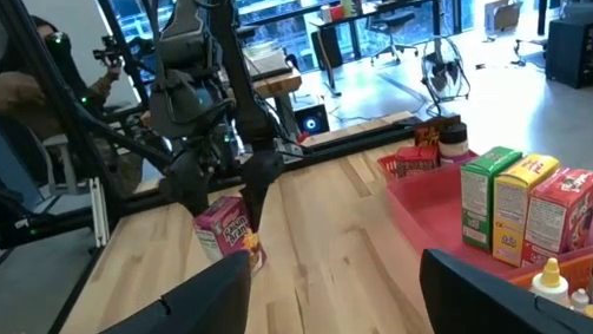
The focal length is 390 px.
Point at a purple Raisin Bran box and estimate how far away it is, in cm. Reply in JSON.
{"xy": [224, 234], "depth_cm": 52.3}
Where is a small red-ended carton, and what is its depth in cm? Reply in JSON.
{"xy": [565, 196], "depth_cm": 39.0}
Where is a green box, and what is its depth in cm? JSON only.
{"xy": [479, 172], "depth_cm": 47.0}
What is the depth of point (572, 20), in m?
2.954
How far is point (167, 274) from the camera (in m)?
0.645
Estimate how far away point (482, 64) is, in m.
4.075
